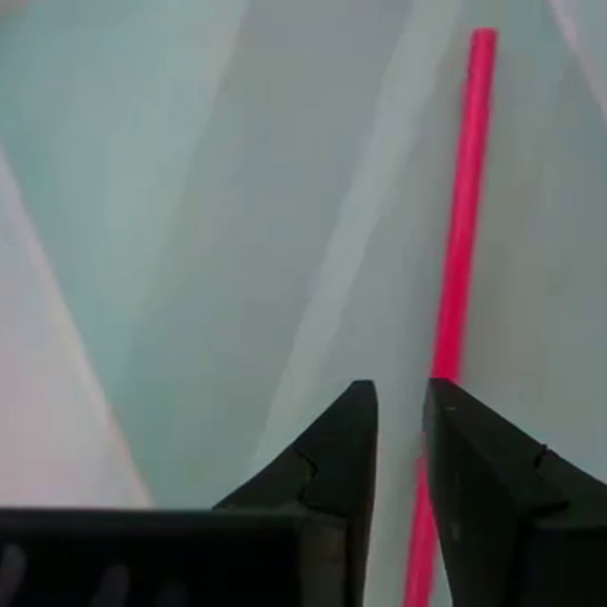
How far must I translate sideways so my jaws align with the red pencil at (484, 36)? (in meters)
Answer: 0.026 meters right, roughly.
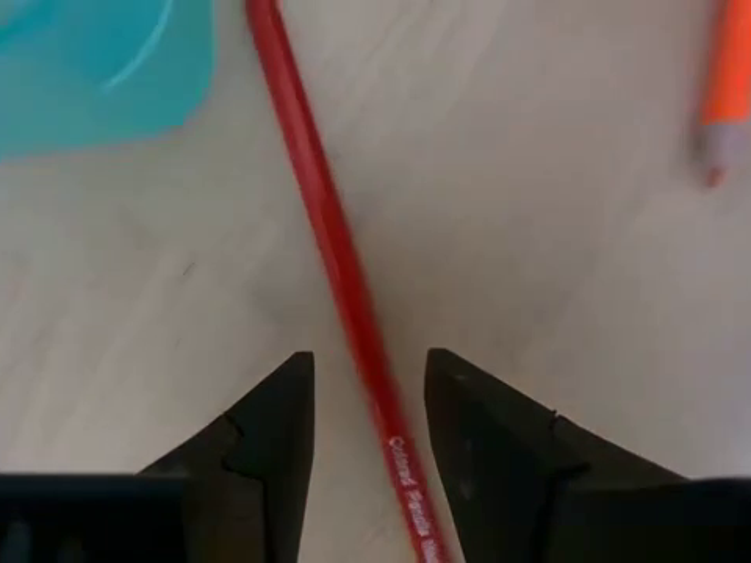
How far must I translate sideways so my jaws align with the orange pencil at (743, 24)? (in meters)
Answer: 0.081 meters right, roughly.
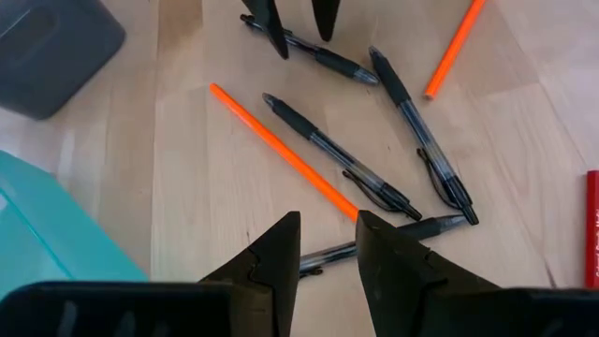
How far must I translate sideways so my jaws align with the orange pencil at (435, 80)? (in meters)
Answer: 0.081 meters right, roughly.
